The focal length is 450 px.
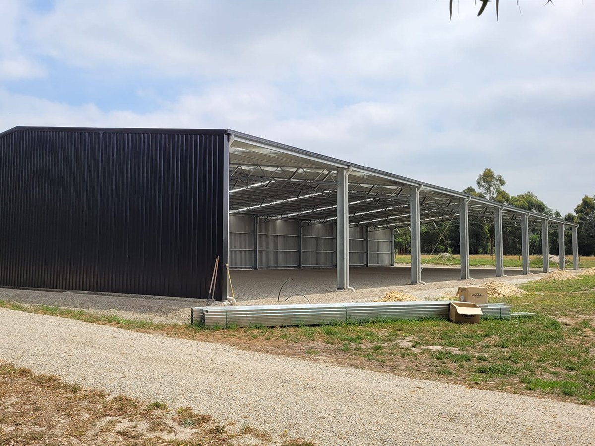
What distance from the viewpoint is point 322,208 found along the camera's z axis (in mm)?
40438

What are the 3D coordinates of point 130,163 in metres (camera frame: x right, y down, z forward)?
(-6.30, -2.25, 17.09)

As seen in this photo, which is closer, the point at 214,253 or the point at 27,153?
the point at 214,253

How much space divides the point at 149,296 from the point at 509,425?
44.8ft

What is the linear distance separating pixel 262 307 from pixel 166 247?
20.5 ft

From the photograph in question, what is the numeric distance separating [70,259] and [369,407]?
16365 millimetres

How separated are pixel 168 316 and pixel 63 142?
10743 mm

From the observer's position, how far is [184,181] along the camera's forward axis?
1596 cm

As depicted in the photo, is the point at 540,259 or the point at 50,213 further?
the point at 540,259

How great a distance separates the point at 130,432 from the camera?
4.54m

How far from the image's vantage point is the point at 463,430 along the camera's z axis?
14.9 ft

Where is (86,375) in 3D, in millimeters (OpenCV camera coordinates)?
(-2982, 2150, 6406)

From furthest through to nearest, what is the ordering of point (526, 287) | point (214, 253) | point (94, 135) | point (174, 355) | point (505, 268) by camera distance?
1. point (505, 268)
2. point (526, 287)
3. point (94, 135)
4. point (214, 253)
5. point (174, 355)

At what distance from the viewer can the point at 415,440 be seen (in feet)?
14.0

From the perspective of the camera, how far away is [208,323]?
35.7ft

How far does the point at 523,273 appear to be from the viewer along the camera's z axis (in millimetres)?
37500

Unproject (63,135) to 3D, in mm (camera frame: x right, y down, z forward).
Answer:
(-9748, -3662, 18906)

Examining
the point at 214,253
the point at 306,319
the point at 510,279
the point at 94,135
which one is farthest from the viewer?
the point at 510,279

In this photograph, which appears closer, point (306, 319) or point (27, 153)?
point (306, 319)

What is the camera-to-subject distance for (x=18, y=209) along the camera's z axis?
19.9 m

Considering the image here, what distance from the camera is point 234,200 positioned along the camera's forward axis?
34688 mm

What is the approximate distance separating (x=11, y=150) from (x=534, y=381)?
72.9 ft

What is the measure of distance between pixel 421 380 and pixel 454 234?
2918 inches
